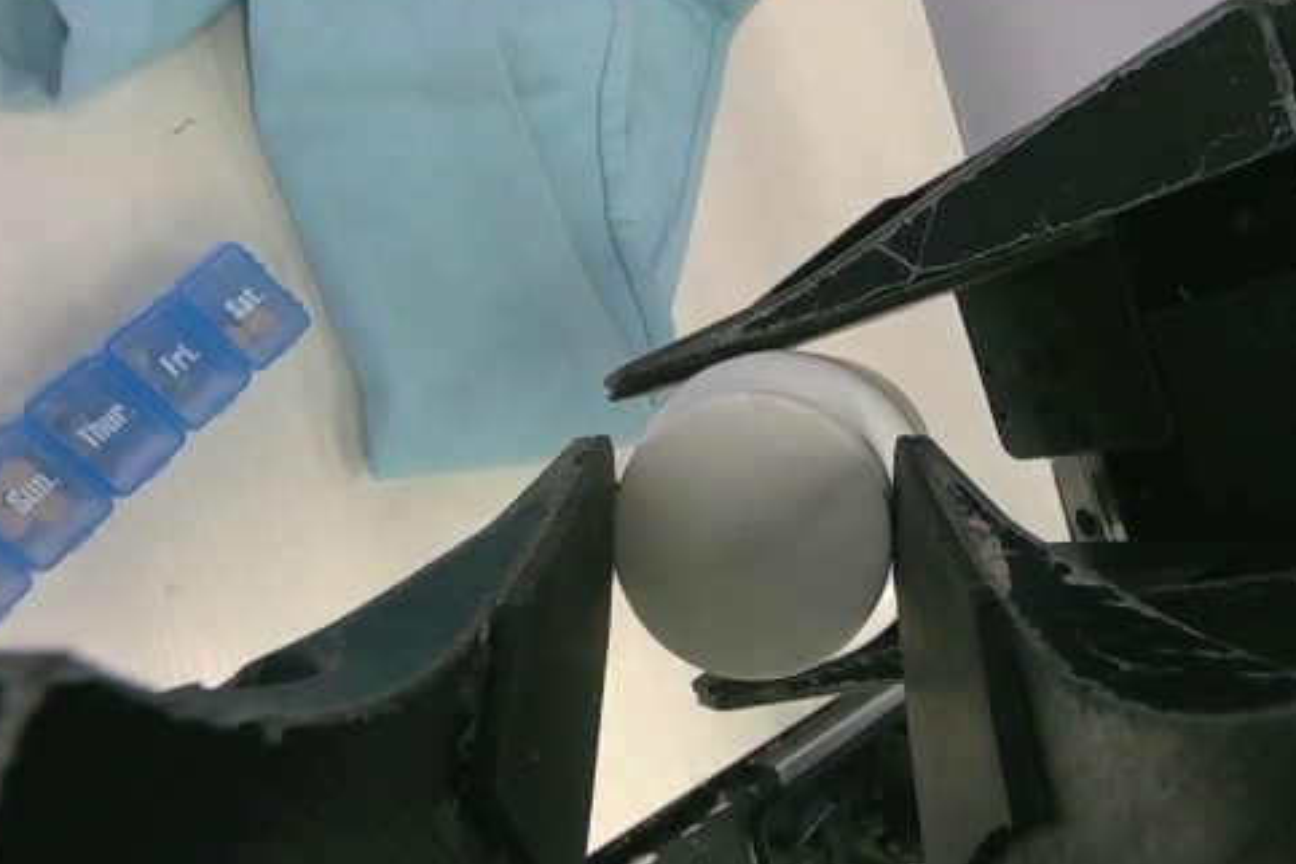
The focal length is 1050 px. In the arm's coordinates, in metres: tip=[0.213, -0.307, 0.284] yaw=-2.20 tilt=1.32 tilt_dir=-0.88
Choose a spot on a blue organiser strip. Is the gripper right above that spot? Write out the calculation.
Blue organiser strip: pixel (41, 481)
Going straight down, the gripper lands at: (753, 460)
Error right in the image ≈ -0.041 m
Error up in the image ≈ 0.027 m
Image right, in the arm's axes = (cos(yaw), sin(yaw)) = (cos(-2.20), sin(-2.20)) = (-0.589, -0.808)
Image up, in the arm's axes = (-sin(yaw), cos(yaw)) = (0.808, -0.589)
Move = error right · image right + error up · image up = -0.041 · (-0.589, -0.808) + 0.027 · (0.808, -0.589) = (0.046, 0.017) m
Goal = tip + move = (0.213, -0.307) + (0.046, 0.017) = (0.259, -0.290) m
Distance to move = √(0.046² + 0.017²) = 0.049 m
Lined up (within 0.02 m)? 0.049 ≥ 0.02, so no
